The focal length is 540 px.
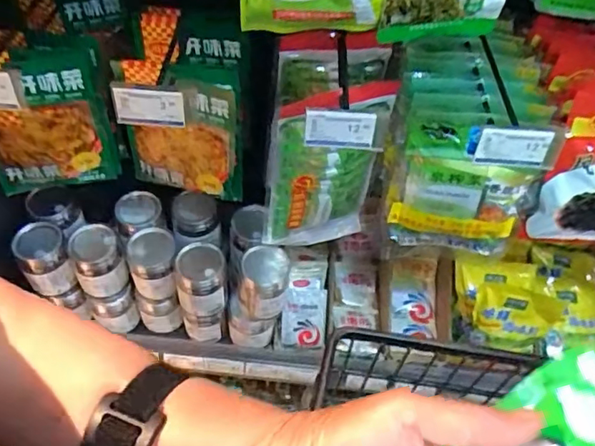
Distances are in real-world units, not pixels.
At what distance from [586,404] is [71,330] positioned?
0.855ft

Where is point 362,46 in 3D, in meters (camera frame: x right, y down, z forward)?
(0.080, -0.220, 0.671)

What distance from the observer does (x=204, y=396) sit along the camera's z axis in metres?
0.269

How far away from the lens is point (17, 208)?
778 millimetres

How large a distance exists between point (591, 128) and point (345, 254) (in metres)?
0.449

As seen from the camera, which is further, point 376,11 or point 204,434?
point 376,11

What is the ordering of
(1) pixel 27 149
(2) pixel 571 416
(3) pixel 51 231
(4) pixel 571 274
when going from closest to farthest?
(2) pixel 571 416, (1) pixel 27 149, (3) pixel 51 231, (4) pixel 571 274

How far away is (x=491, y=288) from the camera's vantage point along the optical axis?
0.796m

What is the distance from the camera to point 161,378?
10.78 inches

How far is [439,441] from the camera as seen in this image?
228 millimetres

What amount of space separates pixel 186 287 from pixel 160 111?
0.949 feet

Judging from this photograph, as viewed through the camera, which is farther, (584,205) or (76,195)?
(76,195)

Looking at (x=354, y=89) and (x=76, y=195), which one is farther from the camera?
(x=76, y=195)

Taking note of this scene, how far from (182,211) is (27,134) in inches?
10.00

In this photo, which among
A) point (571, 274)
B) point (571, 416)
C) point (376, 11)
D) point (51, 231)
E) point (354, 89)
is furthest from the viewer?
point (571, 274)

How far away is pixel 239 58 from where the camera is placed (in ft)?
2.217

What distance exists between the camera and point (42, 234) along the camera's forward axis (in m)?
0.766

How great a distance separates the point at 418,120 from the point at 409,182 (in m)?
0.081

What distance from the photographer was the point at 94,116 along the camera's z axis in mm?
647

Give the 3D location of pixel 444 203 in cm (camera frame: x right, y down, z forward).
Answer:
(17.7, -2.4, 65.3)

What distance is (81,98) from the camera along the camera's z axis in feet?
2.046

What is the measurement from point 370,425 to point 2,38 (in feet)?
1.965

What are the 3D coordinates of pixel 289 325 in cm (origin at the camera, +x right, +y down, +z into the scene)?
(-1.3, 16.7, 87.3)
